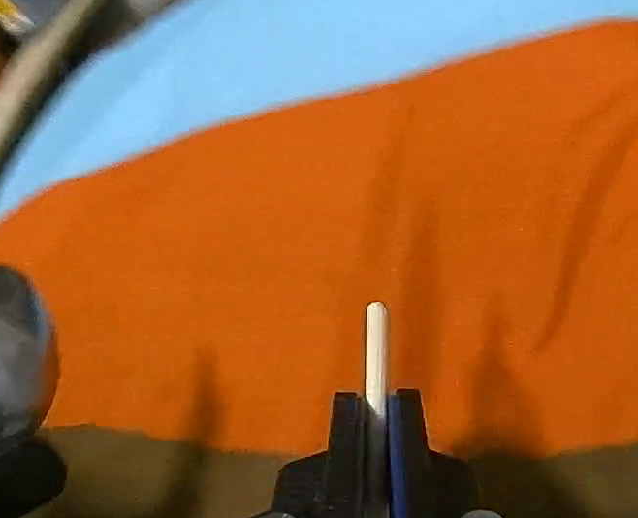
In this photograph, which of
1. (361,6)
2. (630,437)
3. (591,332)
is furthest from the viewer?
(361,6)

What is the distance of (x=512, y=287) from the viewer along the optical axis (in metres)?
0.17

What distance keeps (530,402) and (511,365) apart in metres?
0.01

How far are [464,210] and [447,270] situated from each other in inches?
0.87

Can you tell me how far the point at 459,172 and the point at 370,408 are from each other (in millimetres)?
109

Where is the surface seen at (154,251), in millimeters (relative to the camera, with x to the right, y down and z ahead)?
(-74, -3, 263)

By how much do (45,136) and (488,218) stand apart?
1.192 feet

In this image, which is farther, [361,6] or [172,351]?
[361,6]

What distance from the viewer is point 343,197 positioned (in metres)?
0.22

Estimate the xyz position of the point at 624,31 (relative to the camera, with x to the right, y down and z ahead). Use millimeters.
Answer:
(112, -85, 188)

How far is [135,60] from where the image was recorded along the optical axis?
0.38m

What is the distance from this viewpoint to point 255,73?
0.29m

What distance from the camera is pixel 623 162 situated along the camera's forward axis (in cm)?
16.7

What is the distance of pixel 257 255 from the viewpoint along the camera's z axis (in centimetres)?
22.7

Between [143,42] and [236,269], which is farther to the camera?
[143,42]

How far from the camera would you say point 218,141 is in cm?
27.8

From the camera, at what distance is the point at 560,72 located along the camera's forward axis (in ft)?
0.64

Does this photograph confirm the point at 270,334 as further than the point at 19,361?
Yes

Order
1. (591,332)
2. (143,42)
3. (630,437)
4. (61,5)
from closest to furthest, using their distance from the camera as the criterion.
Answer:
(630,437)
(591,332)
(143,42)
(61,5)

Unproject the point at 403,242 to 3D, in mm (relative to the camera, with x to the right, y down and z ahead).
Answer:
(28, -6, 193)

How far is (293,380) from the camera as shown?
0.19 meters

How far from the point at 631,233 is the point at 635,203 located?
0.034ft

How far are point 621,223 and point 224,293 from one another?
0.14 meters
